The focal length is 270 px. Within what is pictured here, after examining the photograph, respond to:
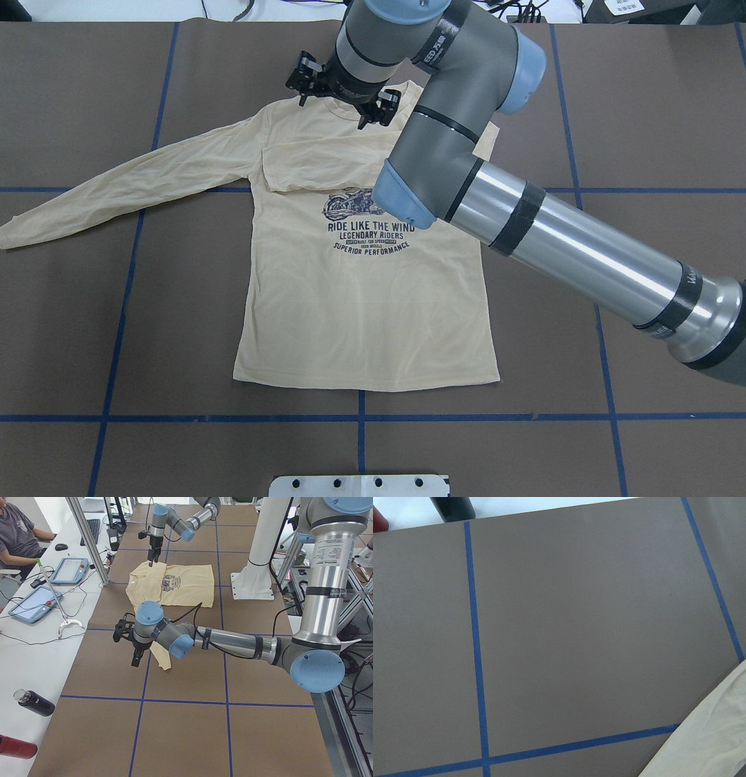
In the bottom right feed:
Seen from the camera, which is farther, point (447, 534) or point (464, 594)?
point (447, 534)

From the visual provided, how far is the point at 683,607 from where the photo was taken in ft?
1.450

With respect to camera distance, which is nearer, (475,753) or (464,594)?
(475,753)

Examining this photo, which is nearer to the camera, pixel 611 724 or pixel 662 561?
pixel 611 724

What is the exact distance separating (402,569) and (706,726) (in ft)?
1.759

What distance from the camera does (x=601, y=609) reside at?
17.28 inches

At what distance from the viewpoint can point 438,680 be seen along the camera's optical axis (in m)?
0.404

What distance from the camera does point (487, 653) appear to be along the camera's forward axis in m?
0.416

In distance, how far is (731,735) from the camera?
383 mm

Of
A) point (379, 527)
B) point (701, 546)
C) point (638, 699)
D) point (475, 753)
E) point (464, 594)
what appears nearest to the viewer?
point (475, 753)

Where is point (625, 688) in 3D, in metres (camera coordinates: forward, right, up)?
(0.404, 0.098, -0.074)

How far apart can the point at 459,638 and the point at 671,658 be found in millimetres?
330

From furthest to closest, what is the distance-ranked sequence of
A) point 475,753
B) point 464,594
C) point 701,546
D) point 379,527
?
point 379,527
point 701,546
point 464,594
point 475,753

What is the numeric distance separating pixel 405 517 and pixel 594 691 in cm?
49.7

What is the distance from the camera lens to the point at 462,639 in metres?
0.422

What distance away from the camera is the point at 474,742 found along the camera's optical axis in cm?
38.0

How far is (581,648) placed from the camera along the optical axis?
0.421m

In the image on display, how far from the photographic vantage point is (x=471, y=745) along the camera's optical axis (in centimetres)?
37.9

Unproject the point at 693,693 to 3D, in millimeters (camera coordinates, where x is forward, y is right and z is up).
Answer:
(403, 200, -82)

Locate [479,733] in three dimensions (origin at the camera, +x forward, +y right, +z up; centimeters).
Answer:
(38.4, -11.4, -13.4)

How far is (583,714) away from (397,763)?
0.875 feet

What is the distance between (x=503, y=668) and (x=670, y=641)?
26.3 cm

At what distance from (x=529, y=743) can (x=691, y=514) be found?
1.578 ft
